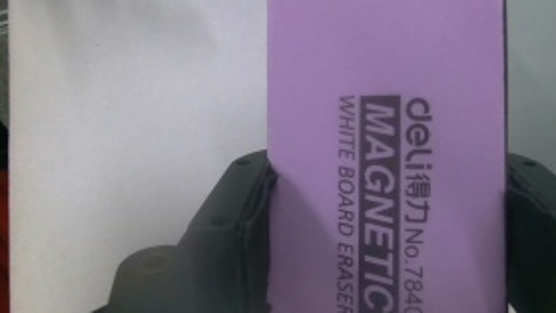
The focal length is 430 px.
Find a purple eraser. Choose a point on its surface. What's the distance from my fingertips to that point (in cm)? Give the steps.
Where the fingertips would meet: at (376, 180), depth ≈ 11.2 cm
Purple eraser: at (387, 294), depth ≈ 8.1 cm
Forward = object depth - fingertip depth = 8.1 - 11.2 = -3.1 cm
Right of the fingertips ≈ 0.0 cm
Down from the fingertips ≈ 2.0 cm
Total distance = √(forward² + right² + down²) = √((-3.1)² + 0.0² + 2.0²) = 3.7 cm
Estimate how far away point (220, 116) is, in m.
0.201
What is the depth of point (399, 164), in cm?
8.2
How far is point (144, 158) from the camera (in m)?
0.191
